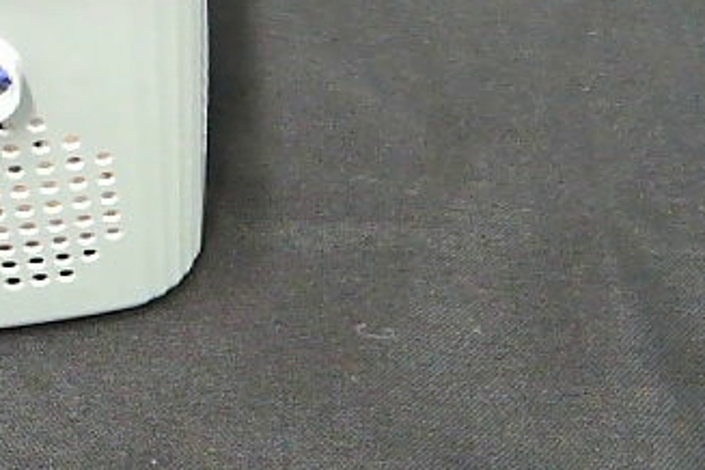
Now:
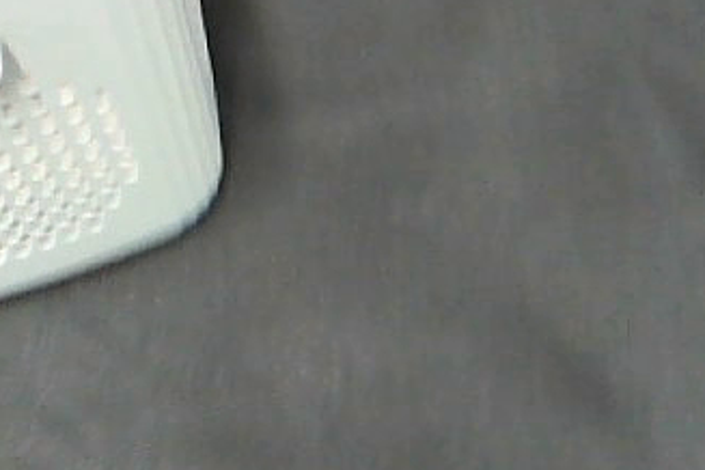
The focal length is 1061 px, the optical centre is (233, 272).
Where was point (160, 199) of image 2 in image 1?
[133, 268]
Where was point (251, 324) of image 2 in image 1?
[197, 410]
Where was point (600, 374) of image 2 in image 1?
out of view
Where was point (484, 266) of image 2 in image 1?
[435, 400]
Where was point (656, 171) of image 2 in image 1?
[613, 343]
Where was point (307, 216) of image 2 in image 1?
[271, 316]
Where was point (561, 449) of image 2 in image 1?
out of view
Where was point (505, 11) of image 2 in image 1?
[494, 163]
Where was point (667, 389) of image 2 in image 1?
out of view
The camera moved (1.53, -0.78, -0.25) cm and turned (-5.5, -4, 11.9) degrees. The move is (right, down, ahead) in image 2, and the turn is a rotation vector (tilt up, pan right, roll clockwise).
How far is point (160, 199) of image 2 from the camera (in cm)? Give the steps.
Same point in image 1: (133, 268)
Lens distortion: small
With the camera's turn undone = (133, 268) rotated by (5.5, 4, -11.9) degrees = (197, 180)
Disparity in x = 197 - 160 = 37 px
Pixels from centre = 197 - 233 = -36 px
Depth = (focal length * move right - pixels from centre * move ahead) / disparity = (1061 * 1.53 - (-36) * (-0.25)) / 37 = (1623.33 - 9) / 37 = 1614.33 / 37 = 43.6 cm
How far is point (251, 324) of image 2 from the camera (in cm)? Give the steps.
Same point in image 1: (197, 410)
Lens distortion: small
With the camera's turn undone = (197, 410) rotated by (5.5, 4, -11.9) degrees = (289, 305)
Disparity in x = 289 - 251 = 38 px
Pixels from centre = 289 - 233 = 56 px
Depth = (focal length * move right - pixels from centre * move ahead) / disparity = (1061 * 1.53 - 56 * (-0.25)) / 38 = (1623.33 - (-14)) / 38 = 1637.33 / 38 = 43.1 cm
